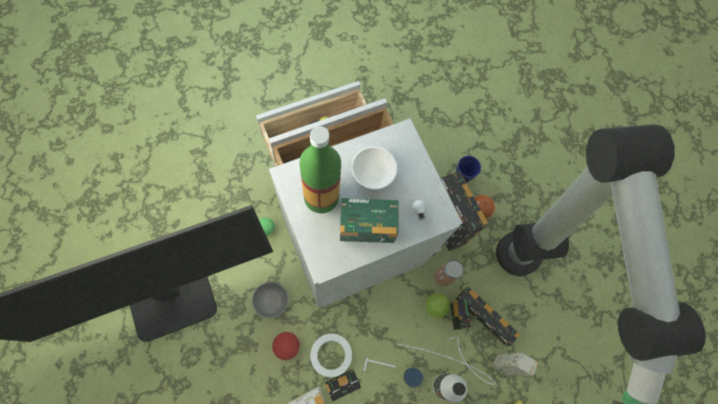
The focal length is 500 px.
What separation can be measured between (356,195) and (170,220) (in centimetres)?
67.6

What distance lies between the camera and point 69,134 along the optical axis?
5.004 ft

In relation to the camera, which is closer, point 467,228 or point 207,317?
point 467,228

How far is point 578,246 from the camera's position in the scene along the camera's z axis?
151.3 centimetres

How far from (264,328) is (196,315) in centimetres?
19.0

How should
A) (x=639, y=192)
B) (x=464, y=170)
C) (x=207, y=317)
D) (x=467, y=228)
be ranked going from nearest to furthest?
(x=639, y=192) < (x=467, y=228) < (x=207, y=317) < (x=464, y=170)

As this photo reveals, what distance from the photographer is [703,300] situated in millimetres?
1484

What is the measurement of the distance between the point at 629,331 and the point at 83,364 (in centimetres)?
132.6

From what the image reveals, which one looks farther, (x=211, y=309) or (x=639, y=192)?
(x=211, y=309)

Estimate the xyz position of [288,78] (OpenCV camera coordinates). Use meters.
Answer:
(-0.231, -0.408, 1.635)

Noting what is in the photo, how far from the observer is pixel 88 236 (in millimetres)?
1430

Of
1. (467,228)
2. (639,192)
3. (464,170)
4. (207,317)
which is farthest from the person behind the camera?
(464,170)

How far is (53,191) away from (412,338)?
1.135 m

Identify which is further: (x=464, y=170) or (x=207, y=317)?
(x=464, y=170)

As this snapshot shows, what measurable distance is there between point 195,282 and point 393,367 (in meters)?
0.601

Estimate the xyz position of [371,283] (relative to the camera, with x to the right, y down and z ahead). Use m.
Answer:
(0.034, 0.224, 1.368)

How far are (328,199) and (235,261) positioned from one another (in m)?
0.401

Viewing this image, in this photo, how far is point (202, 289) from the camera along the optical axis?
1.393m

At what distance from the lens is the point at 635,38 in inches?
69.82

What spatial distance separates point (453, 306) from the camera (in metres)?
1.399

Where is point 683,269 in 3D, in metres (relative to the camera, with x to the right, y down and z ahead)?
(0.990, 0.206, 1.510)

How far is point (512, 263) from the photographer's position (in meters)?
1.447

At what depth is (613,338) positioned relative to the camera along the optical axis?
4.694 feet
